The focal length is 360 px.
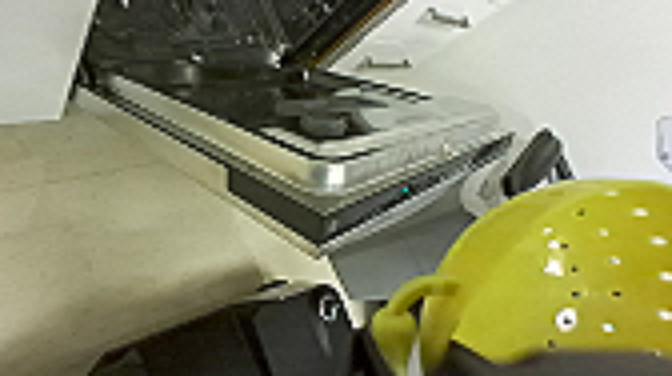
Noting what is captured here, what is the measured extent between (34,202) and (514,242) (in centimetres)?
92.2

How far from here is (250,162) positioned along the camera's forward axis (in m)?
0.403

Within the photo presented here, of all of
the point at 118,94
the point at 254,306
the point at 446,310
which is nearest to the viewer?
the point at 446,310

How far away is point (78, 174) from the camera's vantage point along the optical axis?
2.676 ft

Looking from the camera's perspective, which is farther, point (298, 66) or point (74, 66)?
point (298, 66)

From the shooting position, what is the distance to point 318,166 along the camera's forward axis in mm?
355

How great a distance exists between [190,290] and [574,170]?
45.13 inches

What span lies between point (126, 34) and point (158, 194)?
0.376 m

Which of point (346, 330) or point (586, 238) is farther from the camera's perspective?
point (346, 330)

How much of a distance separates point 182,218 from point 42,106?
379mm

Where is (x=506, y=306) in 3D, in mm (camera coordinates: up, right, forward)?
(-52, 75, 160)

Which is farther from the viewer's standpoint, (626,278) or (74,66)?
(74,66)

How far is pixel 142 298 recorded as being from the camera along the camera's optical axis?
2.687ft

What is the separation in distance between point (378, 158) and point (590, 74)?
963mm

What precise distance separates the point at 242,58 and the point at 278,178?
2.382ft

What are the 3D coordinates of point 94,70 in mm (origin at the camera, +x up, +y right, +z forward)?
(212, -434, 650)

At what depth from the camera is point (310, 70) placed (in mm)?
1010

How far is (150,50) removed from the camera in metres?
0.833

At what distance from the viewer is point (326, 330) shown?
0.767 metres

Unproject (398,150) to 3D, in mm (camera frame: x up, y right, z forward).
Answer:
(46, 75, 439)

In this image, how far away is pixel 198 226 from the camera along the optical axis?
957 mm

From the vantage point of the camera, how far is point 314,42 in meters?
1.012

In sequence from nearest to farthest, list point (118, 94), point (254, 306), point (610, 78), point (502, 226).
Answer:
point (502, 226), point (118, 94), point (254, 306), point (610, 78)
